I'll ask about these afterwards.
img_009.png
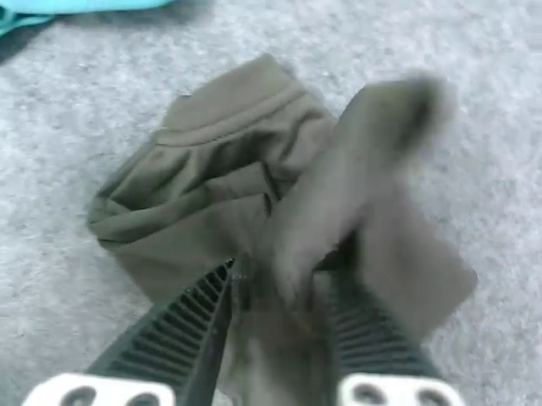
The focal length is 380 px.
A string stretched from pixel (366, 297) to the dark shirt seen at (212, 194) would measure 10.2 centimetres.
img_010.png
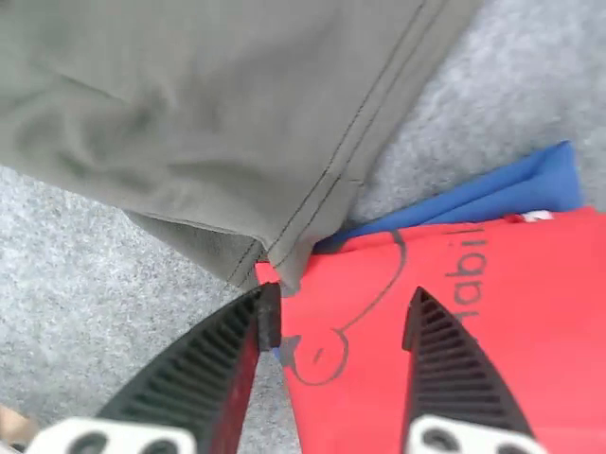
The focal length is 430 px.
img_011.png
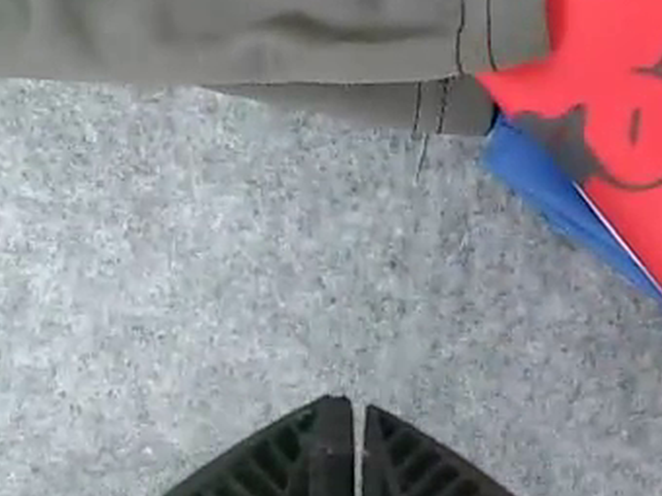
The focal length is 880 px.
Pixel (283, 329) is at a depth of 24.6 centimetres.
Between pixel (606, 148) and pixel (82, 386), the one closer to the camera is pixel (606, 148).
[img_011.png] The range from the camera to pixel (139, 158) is 23.7 centimetres.
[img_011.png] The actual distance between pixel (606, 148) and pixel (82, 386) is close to 15.7 centimetres.
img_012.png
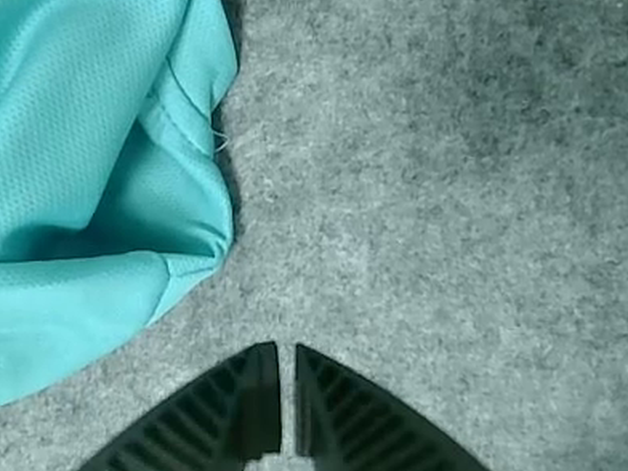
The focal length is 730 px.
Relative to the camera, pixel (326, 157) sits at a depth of 21.3 centimetres.
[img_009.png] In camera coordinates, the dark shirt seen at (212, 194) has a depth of 18.8 centimetres.
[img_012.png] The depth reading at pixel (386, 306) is 22.7 centimetres.
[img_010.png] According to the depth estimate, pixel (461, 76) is 20.1 centimetres from the camera.
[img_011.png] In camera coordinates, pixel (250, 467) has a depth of 11.7 centimetres.
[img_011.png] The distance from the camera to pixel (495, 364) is 24.7 centimetres.
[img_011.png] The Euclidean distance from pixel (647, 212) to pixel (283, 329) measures 10.6 centimetres.
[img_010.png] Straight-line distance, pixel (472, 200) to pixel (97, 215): 18.3 centimetres.
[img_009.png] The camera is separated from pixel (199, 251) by 18.2 centimetres.
